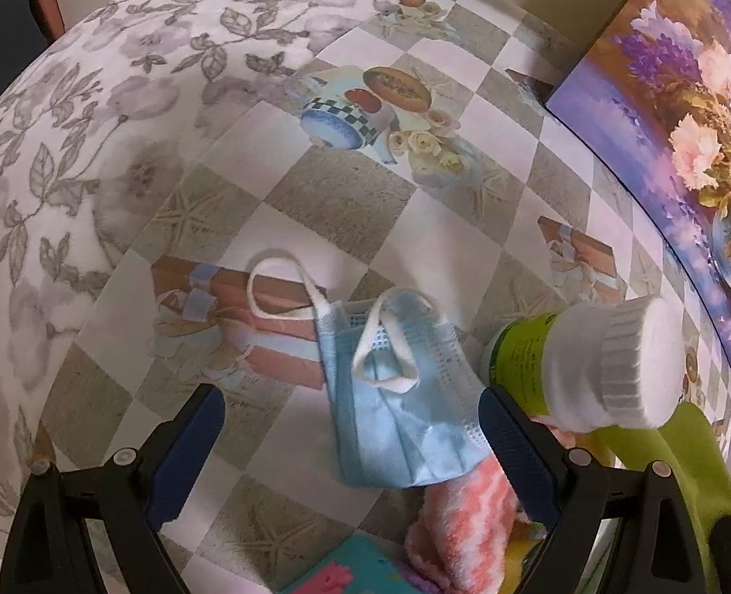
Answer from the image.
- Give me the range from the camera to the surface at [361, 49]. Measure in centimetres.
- Roughly 20.9 cm from the viewpoint.
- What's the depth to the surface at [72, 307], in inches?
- 5.1 in from the camera.
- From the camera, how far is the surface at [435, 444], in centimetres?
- The camera is 12.5 cm from the surface at [435, 444].
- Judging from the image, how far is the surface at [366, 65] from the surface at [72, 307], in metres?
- Best guess: 0.252 m.
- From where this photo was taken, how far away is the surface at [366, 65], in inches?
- About 8.1 in.
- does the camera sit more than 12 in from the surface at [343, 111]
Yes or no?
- No.
